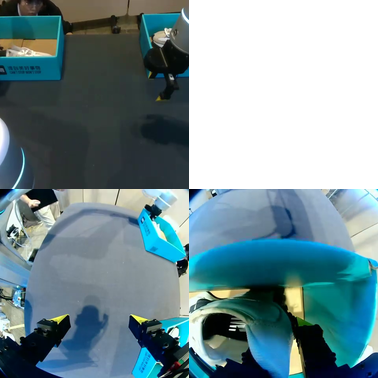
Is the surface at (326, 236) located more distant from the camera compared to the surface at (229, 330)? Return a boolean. true
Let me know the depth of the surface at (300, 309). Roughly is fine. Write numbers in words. sixteen centimetres
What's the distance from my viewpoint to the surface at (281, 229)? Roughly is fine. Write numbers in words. seventeen centimetres
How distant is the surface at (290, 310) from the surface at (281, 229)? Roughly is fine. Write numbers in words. eighteen centimetres
